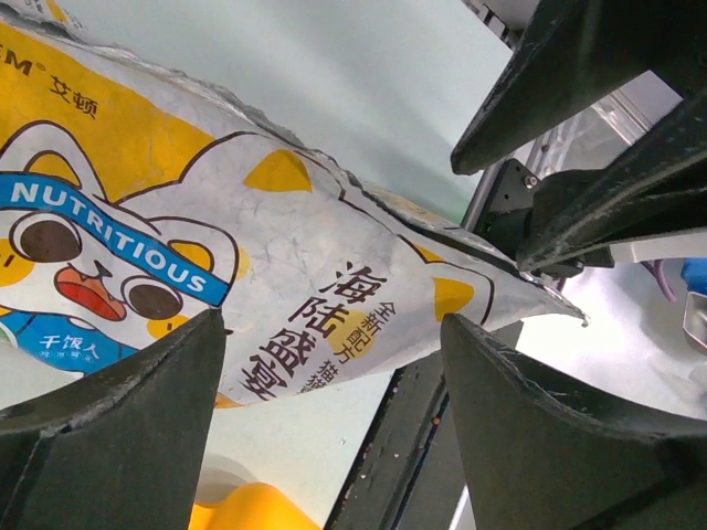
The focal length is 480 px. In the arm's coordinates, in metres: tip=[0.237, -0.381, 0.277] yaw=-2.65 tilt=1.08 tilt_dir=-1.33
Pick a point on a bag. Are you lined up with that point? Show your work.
Bag: at (284, 265)
Spot straight below the gripper: (263, 326)
Error right in the image: about -0.001 m
Error up in the image: about 0.023 m
Image right, in the arm's axes = (cos(yaw), sin(yaw)) = (cos(-2.65), sin(-2.65)) = (-0.882, -0.472)
Image up, in the arm's axes = (-sin(yaw), cos(yaw)) = (0.472, -0.882)
Move = error right * image right + error up * image up = -0.001 * (-0.882, -0.472) + 0.023 * (0.472, -0.882) = (0.012, -0.020) m
Target = tip + move = (0.237, -0.381) + (0.012, -0.020) = (0.249, -0.401) m
Distance to move = sqrt(0.012^2 + (-0.020)^2) = 0.023 m
Lined up (within 0.02 m)? 0.023 >= 0.02, so no
